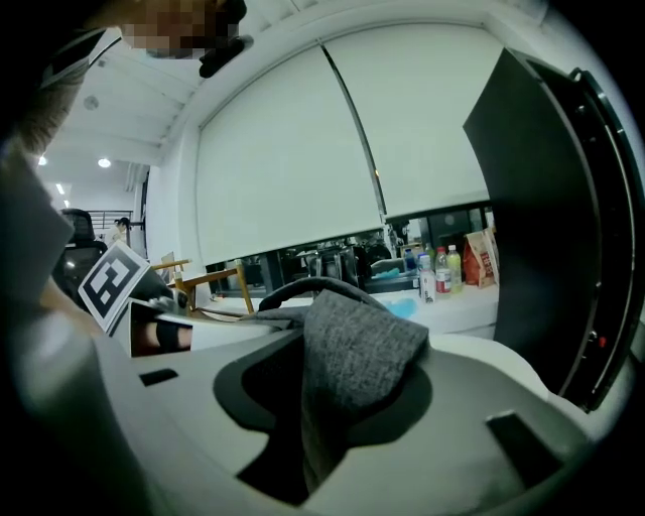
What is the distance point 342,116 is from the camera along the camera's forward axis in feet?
2.300

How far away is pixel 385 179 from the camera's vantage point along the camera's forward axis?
26.42 inches

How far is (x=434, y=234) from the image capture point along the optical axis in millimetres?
1046

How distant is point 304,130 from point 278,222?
61.2 cm

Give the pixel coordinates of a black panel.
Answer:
[549,202]

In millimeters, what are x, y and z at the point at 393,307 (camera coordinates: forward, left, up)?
(570, -287, -215)

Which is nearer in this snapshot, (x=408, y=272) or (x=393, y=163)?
(x=393, y=163)

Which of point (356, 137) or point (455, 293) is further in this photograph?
point (356, 137)

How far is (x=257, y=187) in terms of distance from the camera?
96.4cm

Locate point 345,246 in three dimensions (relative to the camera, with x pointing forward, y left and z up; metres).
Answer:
(0.728, -0.106, 0.043)

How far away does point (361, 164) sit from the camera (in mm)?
704

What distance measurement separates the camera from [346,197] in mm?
749

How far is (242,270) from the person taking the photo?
0.550m

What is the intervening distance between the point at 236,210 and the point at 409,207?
1.170 metres

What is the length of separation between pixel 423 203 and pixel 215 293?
1.957 metres

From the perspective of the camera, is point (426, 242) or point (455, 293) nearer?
point (455, 293)

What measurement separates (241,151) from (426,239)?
1.657 metres

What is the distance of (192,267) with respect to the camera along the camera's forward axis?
1261mm
